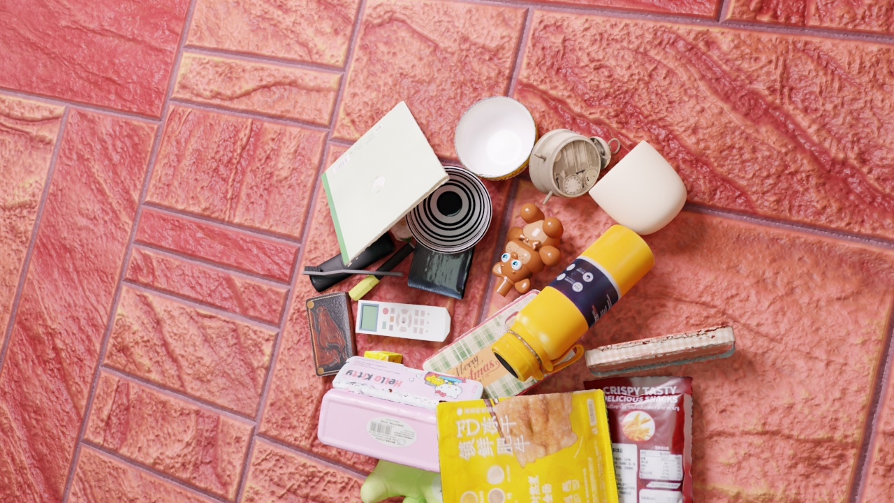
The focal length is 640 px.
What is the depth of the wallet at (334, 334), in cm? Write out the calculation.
Edges: (325, 294), (336, 373)
True size ≈ 12.4 cm
Size in the image = √((336 − 325)² + (373 − 294)²) = 80 px
Depth = focal length × true size ÷ size in the image = 640 × 12.4 ÷ 80 = 99.2 cm
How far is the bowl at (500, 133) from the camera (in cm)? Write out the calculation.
Edges: (495, 96), (495, 180)
True size ≈ 11.9 cm
Size in the image = 180 − 96 = 84 px
Depth = focal length × true size ÷ size in the image = 640 × 11.9 ÷ 84 = 90.7 cm
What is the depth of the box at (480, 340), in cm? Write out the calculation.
Edges: (423, 369), (538, 292)
True size ≈ 19.3 cm
Size in the image = √((538 − 423)² + (369 − 292)²) = 138 px
Depth = focal length × true size ÷ size in the image = 640 × 19.3 ÷ 138 = 89.5 cm
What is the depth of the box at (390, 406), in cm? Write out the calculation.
Edges: (342, 366), (481, 398)
True size ≈ 18.6 cm
Size in the image = √((481 − 342)² + (398 − 366)²) = 143 px
Depth = focal length × true size ÷ size in the image = 640 × 18.6 ÷ 143 = 83.2 cm
